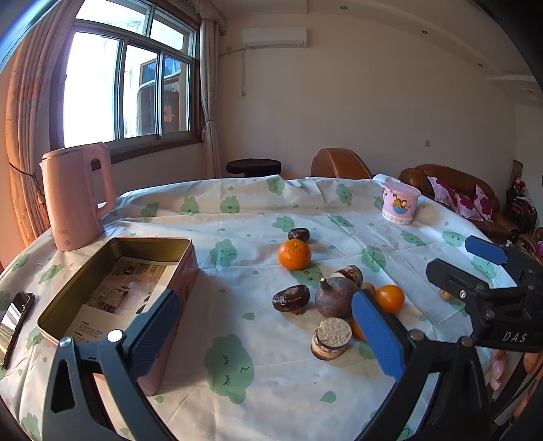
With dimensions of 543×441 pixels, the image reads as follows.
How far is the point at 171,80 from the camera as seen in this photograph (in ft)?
5.116

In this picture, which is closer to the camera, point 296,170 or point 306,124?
point 306,124

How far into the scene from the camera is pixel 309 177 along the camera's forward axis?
0.545 meters

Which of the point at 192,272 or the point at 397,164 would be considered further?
the point at 397,164

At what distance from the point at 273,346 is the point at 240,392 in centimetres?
5.7

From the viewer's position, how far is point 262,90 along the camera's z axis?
2118 millimetres

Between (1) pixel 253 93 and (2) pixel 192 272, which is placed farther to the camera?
(1) pixel 253 93

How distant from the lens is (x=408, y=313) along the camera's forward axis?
0.639 ft

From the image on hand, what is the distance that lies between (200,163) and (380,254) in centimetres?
229.6

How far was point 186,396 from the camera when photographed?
0.121m

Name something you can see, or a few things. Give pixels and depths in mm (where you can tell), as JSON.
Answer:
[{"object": "open gold tin", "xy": [115, 285], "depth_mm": 232}, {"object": "phone", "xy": [15, 315]}, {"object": "sofa", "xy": [451, 193]}, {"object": "pink kettle", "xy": [76, 195]}]

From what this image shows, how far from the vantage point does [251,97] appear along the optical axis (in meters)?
2.174

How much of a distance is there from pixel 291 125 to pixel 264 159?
550 mm

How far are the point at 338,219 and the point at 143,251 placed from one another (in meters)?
0.390

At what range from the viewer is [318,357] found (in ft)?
0.524

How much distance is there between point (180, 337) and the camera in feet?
0.585

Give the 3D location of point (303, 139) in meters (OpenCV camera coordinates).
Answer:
(0.456, -1.131, 2.322)

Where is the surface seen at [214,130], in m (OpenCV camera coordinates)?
(-0.602, -1.195, 2.171)
